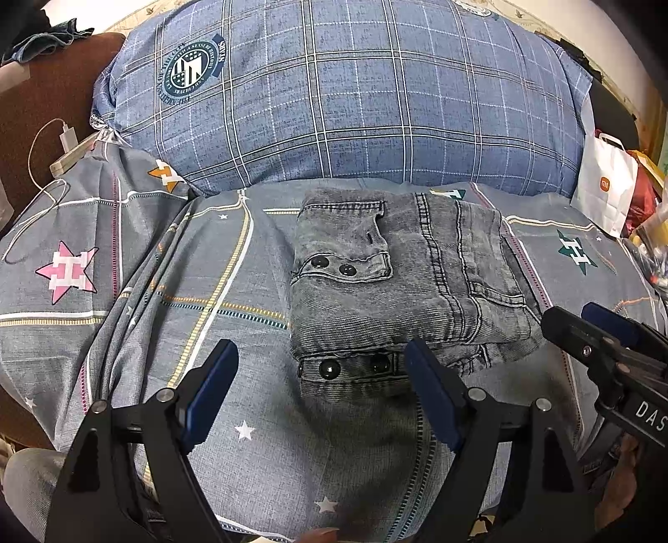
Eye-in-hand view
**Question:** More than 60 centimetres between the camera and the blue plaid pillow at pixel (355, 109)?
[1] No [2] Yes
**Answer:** [1]

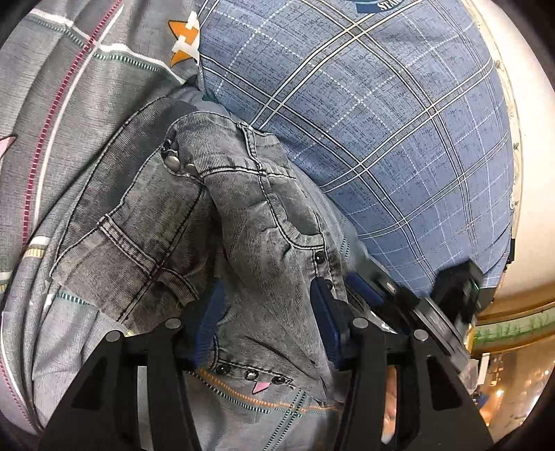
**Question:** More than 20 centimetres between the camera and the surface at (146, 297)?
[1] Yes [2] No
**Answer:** [2]

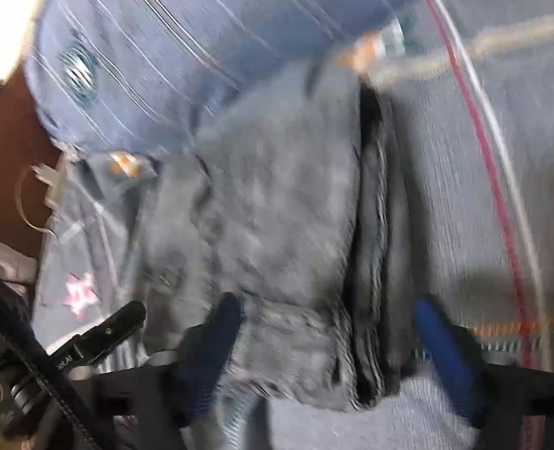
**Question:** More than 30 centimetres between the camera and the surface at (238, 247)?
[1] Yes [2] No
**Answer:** [2]

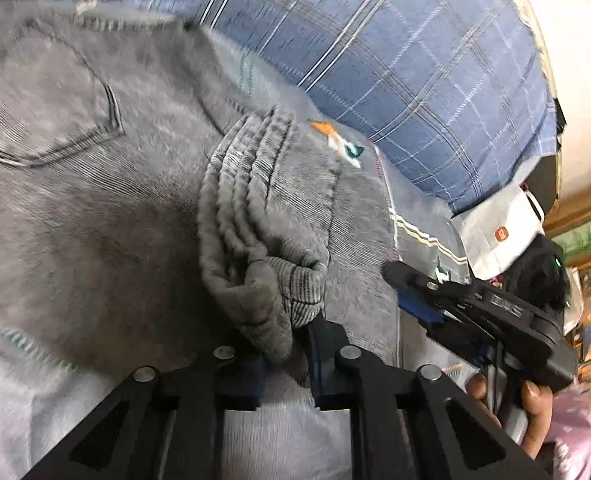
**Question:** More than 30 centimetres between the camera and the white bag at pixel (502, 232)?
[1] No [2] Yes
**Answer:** [2]

